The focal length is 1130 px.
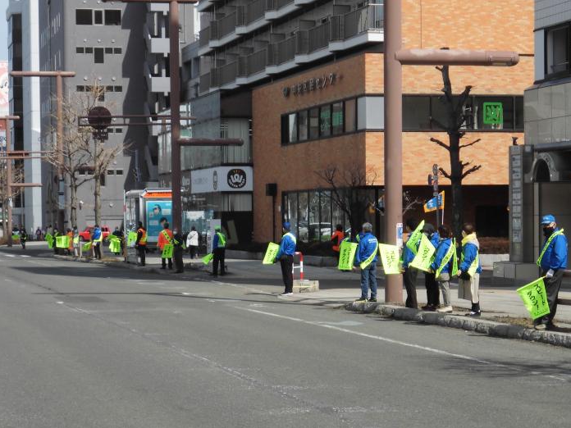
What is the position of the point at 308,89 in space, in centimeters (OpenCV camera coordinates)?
(109, -582, 5269)

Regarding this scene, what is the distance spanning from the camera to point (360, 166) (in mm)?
46938

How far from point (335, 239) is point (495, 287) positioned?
1131 cm

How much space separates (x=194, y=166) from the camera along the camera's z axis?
6706 cm

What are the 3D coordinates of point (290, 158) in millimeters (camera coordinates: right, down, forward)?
(262, -2720, 55282)

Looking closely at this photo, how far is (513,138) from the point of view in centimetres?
3550

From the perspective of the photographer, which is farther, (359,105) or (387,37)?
(359,105)

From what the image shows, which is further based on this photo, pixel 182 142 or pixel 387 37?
pixel 182 142

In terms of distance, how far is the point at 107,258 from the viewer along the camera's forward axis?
183 feet

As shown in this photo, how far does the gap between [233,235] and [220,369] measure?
4861 centimetres

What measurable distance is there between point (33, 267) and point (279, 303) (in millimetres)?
23685

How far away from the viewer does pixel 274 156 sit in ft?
189

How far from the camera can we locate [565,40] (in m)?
31.1

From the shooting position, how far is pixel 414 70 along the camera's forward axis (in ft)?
155

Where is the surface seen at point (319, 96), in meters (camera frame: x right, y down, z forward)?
(1.56, -5.39, 51.50)

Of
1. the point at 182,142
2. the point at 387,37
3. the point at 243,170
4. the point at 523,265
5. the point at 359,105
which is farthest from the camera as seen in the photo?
the point at 243,170

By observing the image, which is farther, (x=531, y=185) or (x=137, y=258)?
(x=137, y=258)

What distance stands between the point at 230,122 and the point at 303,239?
36.8 feet

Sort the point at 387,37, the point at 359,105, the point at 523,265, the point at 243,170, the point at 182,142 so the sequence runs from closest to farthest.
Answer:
the point at 387,37 → the point at 523,265 → the point at 182,142 → the point at 359,105 → the point at 243,170

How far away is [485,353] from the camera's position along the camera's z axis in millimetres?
15226

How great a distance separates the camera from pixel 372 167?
4672 cm

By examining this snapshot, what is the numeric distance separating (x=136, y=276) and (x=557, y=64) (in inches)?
620

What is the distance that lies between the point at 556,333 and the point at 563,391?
5265mm
